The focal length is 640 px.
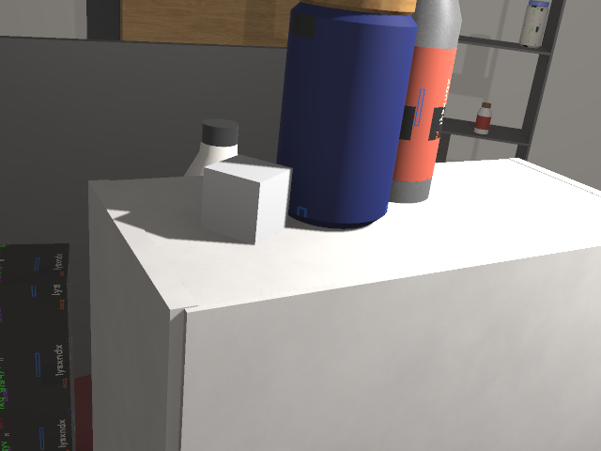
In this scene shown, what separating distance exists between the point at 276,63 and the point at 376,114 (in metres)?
0.712

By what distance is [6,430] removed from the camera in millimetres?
507

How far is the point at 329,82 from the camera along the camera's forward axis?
0.329m

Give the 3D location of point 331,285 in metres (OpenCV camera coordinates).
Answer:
(0.015, 0.028, 0.299)

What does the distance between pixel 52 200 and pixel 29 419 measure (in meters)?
0.462

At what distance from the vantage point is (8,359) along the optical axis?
19.07 inches

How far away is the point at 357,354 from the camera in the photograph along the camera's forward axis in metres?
0.319

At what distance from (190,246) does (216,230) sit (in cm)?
2.3

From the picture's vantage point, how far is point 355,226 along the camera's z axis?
14.37 inches

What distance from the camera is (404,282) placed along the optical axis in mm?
316

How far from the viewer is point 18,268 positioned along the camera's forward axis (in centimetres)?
48.8

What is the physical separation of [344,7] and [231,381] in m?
0.187

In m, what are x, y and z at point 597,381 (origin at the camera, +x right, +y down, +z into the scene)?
(0.208, 0.109, 0.445)

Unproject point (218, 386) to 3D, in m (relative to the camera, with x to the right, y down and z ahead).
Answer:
(-0.036, 0.071, 0.285)

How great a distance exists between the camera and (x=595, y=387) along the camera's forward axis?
0.446 meters

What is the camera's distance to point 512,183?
487 millimetres
